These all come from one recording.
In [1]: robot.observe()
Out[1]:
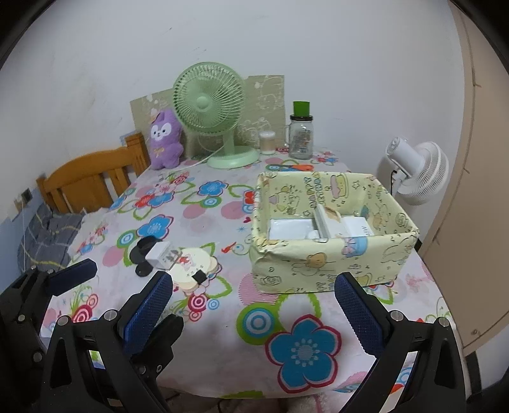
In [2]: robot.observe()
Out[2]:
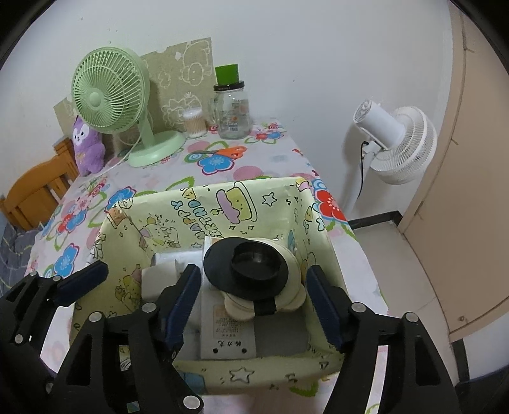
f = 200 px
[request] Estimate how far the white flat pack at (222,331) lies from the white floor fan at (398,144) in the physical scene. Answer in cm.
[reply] 63.6
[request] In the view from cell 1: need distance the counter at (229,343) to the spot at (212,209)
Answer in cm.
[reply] 27.7
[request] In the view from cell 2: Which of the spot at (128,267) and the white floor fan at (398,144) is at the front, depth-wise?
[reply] spot at (128,267)
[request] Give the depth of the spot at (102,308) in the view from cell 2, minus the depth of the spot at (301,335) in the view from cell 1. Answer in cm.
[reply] -7.3
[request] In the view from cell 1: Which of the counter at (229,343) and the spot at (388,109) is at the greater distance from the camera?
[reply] spot at (388,109)
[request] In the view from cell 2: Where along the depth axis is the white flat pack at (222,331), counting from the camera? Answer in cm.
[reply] 13.5
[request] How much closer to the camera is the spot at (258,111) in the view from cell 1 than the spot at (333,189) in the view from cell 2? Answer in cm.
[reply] 18.3
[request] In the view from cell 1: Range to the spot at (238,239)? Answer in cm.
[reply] 33.2
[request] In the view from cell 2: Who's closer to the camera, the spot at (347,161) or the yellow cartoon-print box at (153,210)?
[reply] yellow cartoon-print box at (153,210)
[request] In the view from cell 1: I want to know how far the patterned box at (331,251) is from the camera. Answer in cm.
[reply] 17.3
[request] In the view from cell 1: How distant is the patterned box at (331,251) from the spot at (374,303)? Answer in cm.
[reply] 10.4
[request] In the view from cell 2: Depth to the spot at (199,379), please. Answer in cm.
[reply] 7.1
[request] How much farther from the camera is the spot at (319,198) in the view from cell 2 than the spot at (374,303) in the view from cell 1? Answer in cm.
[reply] 22.2
